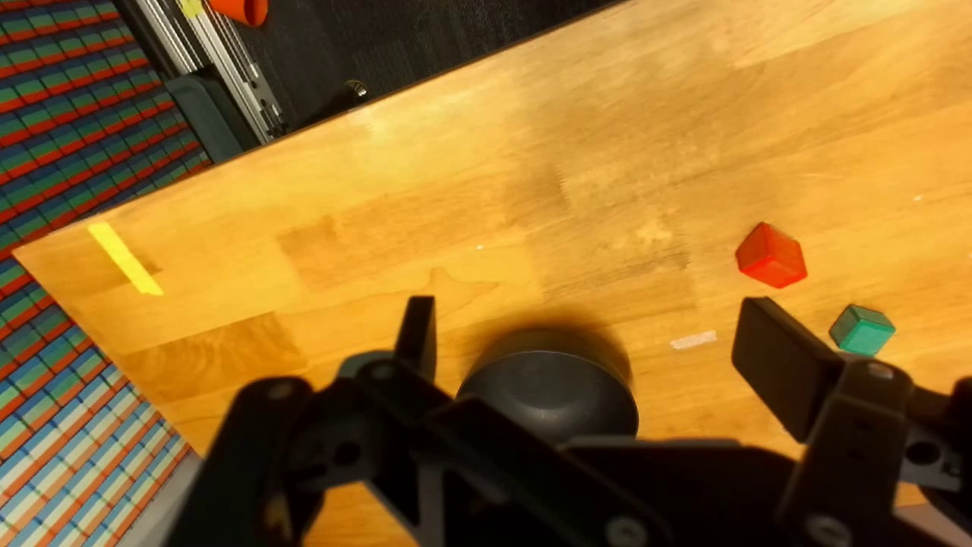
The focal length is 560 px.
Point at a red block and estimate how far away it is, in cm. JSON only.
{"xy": [768, 253], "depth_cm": 43.3}
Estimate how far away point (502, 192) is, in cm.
47.2
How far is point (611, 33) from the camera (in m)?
0.40
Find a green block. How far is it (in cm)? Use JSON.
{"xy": [862, 331], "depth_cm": 47.3}
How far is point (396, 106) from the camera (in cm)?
44.3
